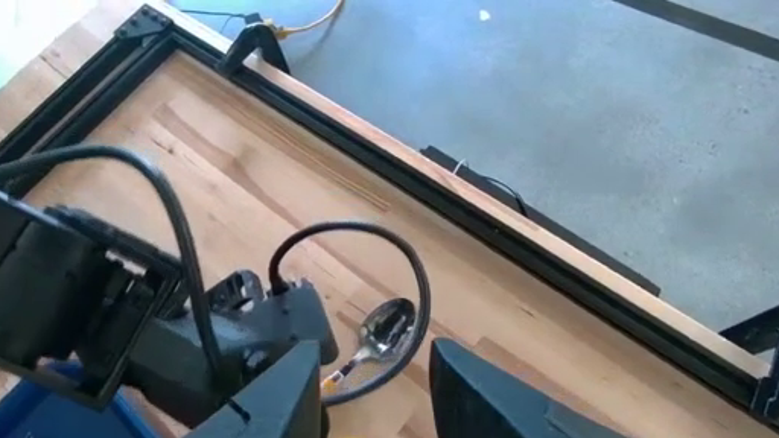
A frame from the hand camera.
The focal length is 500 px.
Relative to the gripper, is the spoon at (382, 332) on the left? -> No.
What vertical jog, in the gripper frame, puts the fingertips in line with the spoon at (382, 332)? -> Down 0.152 m.
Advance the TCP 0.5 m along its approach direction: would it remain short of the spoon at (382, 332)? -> No.
